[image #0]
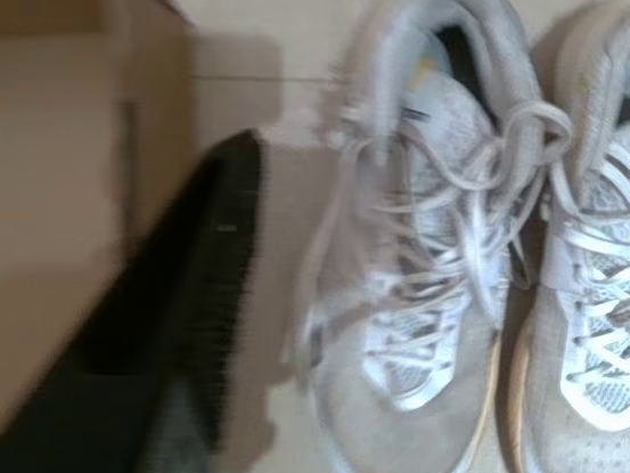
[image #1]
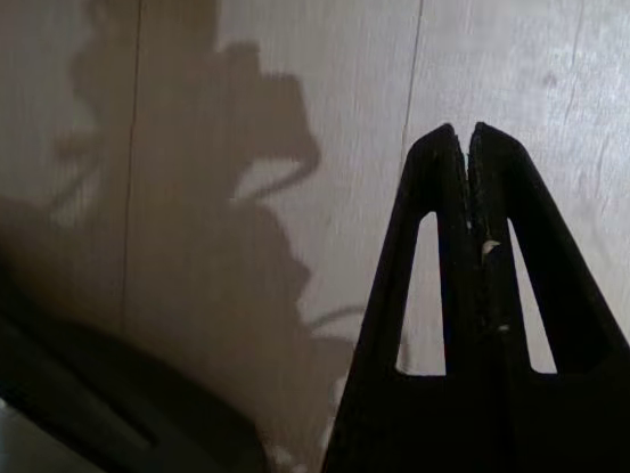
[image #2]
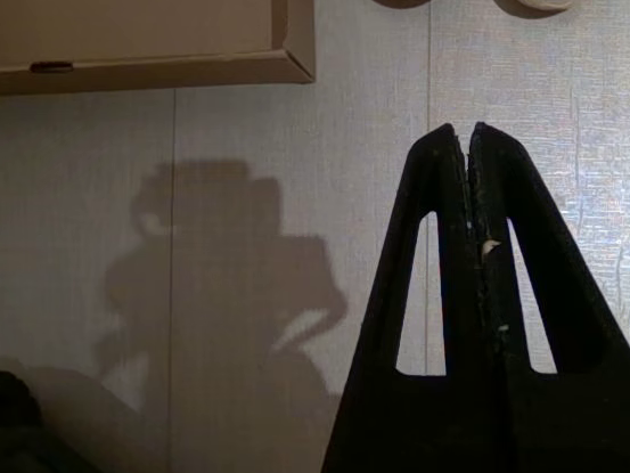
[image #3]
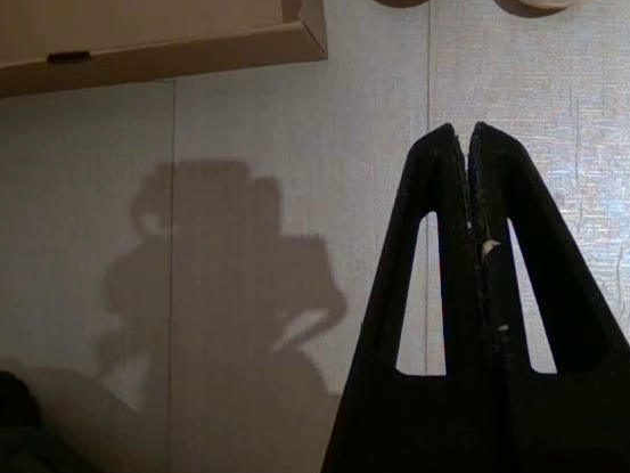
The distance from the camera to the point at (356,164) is 0.586 m.
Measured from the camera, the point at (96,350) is 0.629 m away.
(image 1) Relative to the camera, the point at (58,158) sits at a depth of 0.586 m.
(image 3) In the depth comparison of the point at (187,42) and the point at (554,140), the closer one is the point at (187,42).
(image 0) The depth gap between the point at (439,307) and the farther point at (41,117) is 0.085 m.
